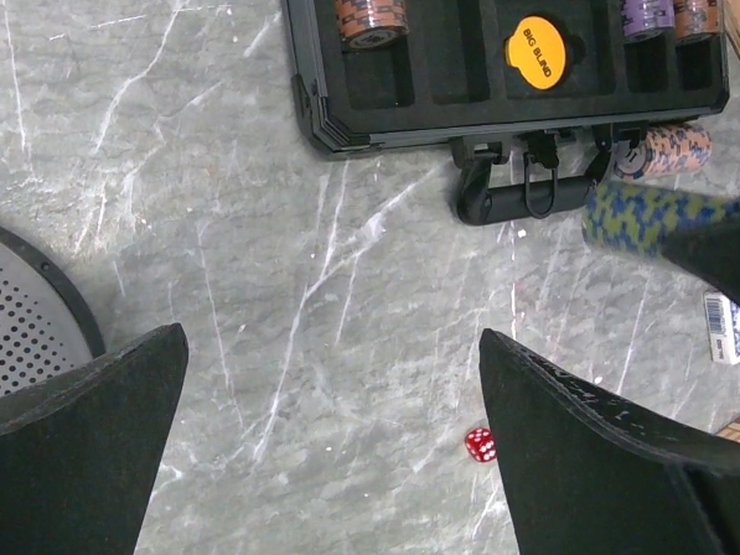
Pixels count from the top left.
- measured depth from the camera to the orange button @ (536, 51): 14 in.
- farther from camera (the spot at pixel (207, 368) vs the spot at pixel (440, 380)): The spot at pixel (440, 380).
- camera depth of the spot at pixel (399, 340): 14 in.
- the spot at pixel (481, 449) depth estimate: 15 in.
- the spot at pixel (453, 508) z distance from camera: 15 in.
